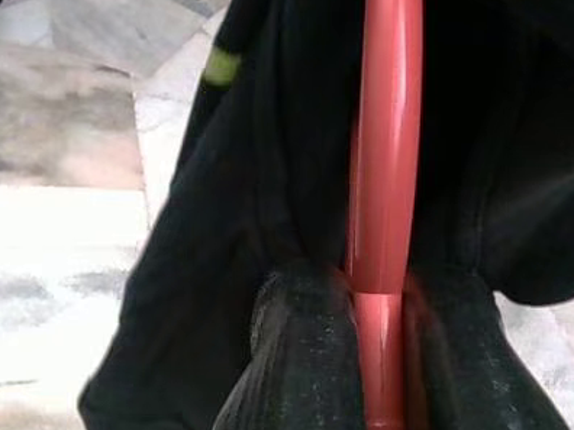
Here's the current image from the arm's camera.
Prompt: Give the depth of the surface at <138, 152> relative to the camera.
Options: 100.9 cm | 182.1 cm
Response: 100.9 cm

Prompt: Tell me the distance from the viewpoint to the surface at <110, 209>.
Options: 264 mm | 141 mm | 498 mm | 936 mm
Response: 936 mm

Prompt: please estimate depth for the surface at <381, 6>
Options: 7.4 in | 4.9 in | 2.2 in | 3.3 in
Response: 3.3 in

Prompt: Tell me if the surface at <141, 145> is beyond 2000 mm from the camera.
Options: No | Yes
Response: No

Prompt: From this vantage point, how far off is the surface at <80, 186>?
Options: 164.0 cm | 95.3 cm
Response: 95.3 cm

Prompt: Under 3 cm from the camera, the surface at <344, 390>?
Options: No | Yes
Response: No

